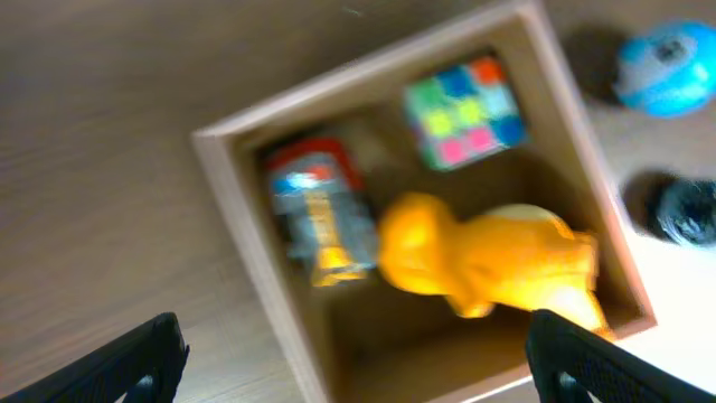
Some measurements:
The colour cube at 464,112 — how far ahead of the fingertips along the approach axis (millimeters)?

159 millimeters

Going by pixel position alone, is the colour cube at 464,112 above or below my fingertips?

Above

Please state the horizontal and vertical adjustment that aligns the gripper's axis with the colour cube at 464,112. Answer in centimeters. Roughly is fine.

Right: 7 centimeters; up: 2 centimeters

